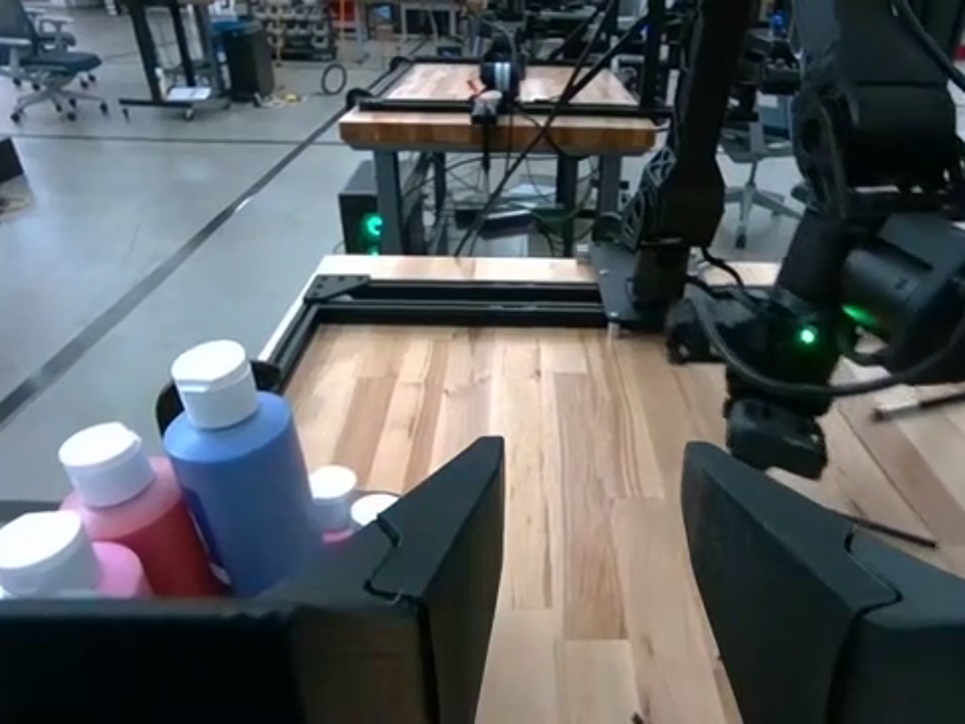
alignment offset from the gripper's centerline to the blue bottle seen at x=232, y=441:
Left by 5.1 inches / down by 2.3 inches
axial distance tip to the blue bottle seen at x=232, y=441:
5.2 inches
